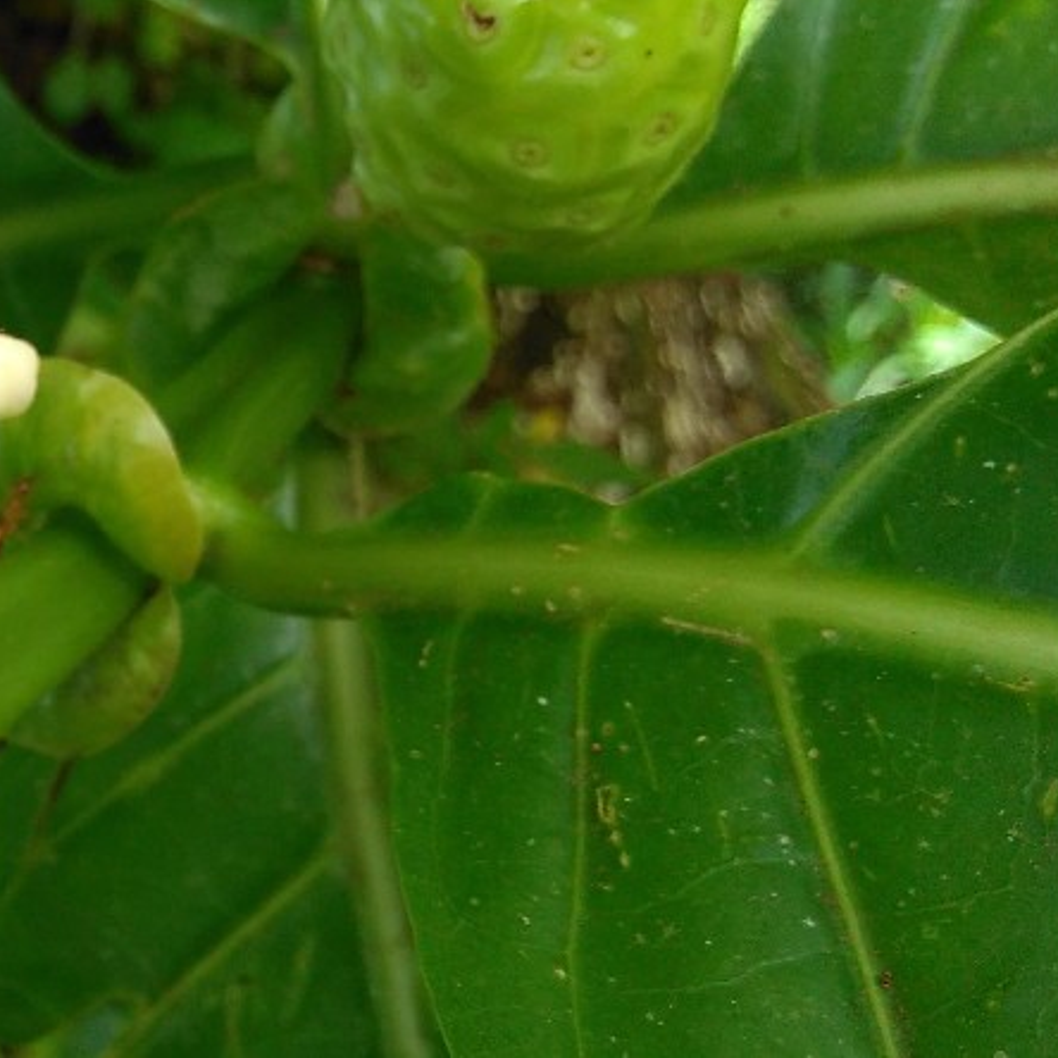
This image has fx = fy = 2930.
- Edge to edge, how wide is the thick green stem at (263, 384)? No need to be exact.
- 1 centimeter
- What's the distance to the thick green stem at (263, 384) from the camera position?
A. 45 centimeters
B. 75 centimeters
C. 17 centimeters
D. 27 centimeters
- D.
